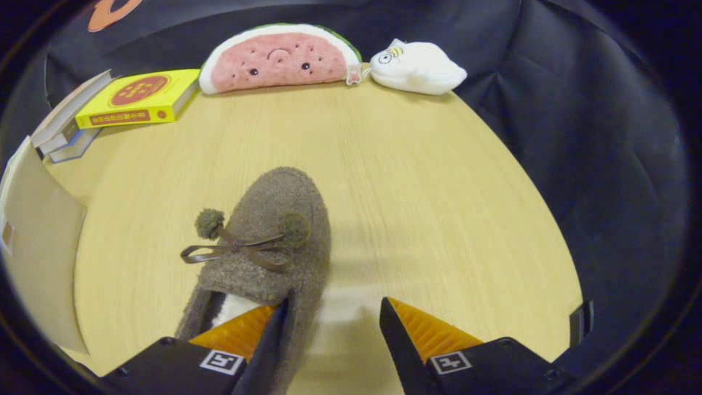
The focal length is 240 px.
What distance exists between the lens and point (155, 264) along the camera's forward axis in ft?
0.525

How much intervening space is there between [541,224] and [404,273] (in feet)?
0.821

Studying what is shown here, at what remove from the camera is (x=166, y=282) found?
5.96 inches

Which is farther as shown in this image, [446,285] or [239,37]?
[239,37]

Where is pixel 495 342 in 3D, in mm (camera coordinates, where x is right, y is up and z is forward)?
(62, -70, 65)

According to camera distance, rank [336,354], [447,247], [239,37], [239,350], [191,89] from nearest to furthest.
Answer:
[239,350], [336,354], [447,247], [239,37], [191,89]

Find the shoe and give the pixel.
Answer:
(268, 246)

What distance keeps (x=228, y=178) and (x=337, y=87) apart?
0.318 m

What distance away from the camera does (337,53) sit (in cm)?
36.0

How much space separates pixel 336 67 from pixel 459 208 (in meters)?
0.356

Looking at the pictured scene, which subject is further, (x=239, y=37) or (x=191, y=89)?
(x=191, y=89)

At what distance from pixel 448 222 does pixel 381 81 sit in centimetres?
36.1

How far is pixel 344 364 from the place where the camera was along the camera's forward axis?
133 millimetres

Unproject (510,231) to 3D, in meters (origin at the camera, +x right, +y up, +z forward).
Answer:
(0.202, -0.048, 0.245)

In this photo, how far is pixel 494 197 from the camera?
284mm

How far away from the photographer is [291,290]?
0.130m

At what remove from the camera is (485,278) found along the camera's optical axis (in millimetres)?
197

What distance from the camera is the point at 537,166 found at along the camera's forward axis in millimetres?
638
